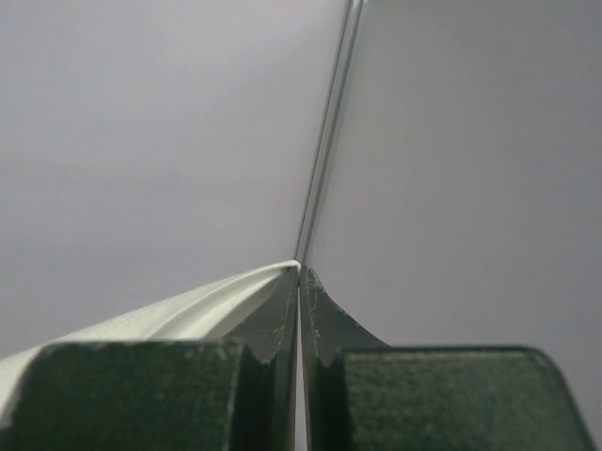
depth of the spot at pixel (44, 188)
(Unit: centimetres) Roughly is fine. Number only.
63

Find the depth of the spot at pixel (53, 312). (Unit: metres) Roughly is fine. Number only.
0.71

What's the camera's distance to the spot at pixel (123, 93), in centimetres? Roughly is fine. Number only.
62

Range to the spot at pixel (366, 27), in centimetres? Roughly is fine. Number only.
69

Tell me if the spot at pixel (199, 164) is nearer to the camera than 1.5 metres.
Yes

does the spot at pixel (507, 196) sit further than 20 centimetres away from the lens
Yes

